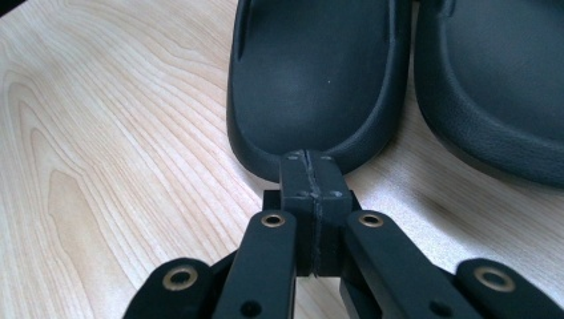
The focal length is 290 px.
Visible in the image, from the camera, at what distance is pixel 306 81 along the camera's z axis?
0.455ft

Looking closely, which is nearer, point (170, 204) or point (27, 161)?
point (170, 204)

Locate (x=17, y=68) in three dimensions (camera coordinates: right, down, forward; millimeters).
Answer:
(-258, -89, 282)

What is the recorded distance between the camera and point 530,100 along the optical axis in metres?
0.09

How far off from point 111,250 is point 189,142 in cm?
7.2

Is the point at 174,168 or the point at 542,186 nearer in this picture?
the point at 542,186

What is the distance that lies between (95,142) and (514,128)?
227 mm

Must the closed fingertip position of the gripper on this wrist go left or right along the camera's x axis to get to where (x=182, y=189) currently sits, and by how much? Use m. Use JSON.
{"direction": "left", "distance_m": 0.063}

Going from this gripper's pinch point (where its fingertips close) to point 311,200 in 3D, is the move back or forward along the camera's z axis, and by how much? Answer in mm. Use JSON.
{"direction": "back", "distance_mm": 35}

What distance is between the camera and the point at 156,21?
0.856 feet

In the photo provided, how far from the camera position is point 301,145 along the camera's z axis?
11.9cm

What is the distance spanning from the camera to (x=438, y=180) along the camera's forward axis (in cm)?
12.8

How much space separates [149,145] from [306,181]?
0.442ft

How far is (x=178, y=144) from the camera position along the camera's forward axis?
177mm

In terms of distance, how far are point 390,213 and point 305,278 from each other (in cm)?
4.6

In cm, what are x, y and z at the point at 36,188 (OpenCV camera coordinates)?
(-16.2, 1.9, 19.0)

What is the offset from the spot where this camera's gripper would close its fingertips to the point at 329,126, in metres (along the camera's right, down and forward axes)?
(0.010, -0.020, 0.004)

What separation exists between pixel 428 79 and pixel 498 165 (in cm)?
3.8

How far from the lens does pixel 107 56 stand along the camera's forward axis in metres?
0.25

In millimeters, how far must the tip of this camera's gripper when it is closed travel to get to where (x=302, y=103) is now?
38

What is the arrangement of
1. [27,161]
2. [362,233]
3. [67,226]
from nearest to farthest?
[362,233]
[67,226]
[27,161]

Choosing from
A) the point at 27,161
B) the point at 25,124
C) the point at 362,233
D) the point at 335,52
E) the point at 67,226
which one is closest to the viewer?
the point at 362,233

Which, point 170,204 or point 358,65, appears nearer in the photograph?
point 358,65

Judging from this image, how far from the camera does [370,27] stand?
5.14 inches

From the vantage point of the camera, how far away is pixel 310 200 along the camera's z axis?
0.08m

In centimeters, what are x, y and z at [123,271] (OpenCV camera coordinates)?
(-7.9, 5.6, 14.3)

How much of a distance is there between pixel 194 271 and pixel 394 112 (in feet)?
0.30
